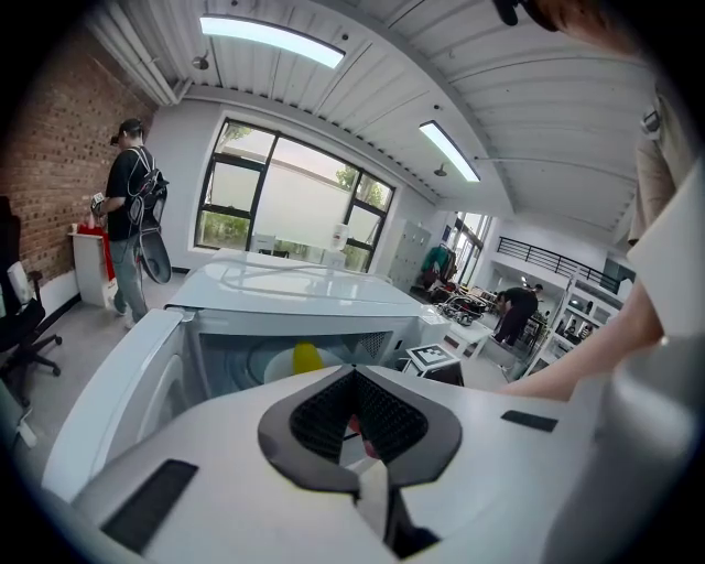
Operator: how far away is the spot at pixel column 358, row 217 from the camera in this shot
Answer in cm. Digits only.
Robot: 340
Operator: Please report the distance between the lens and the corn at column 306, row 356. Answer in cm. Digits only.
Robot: 28
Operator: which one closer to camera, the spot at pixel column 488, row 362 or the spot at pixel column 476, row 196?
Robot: spot at pixel column 488, row 362
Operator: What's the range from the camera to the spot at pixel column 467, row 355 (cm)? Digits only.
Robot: 225
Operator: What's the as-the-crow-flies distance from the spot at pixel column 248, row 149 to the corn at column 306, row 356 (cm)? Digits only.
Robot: 333
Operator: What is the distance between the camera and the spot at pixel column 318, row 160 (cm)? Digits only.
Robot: 260
